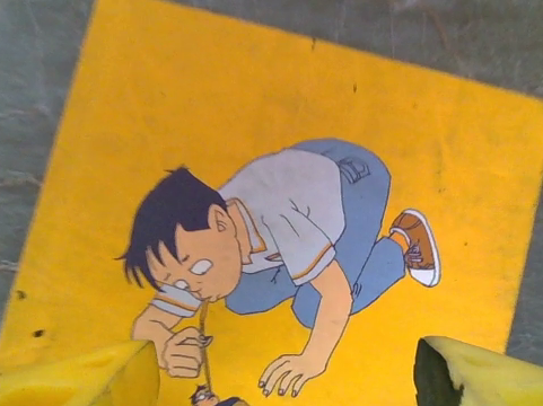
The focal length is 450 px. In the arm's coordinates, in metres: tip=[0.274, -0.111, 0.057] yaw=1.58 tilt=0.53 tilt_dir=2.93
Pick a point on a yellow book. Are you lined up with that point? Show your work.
Yellow book: at (279, 206)
Where the gripper would land: (266, 324)
Offset right in the image: about 0.004 m
Offset up in the image: about 0.035 m
Image right, in the arm's axes = (cos(yaw), sin(yaw)) = (cos(1.58), sin(1.58)) = (-0.009, 1.000)
Image up, in the arm's axes = (-sin(yaw), cos(yaw)) = (-1.000, -0.009)
Move = offset right * image right + offset up * image up = 0.004 * (-0.009, 1.000) + 0.035 * (-1.000, -0.009) = (-0.035, 0.004) m
Target = tip + move = (0.274, -0.111) + (-0.035, 0.004) = (0.239, -0.107) m
Length of the move = sqrt((-0.035)^2 + 0.004^2) = 0.035 m
Lined up (within 0.02 m)? 0.035 >= 0.02, so no
